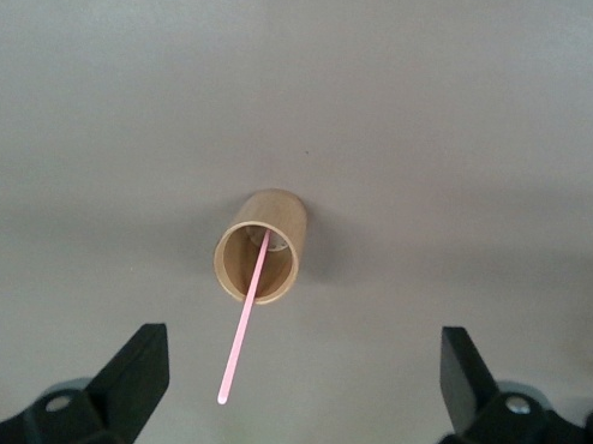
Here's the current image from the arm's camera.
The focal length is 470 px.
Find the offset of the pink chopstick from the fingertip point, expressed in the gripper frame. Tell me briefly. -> About 3 in left, 6 in down and 7 in forward.
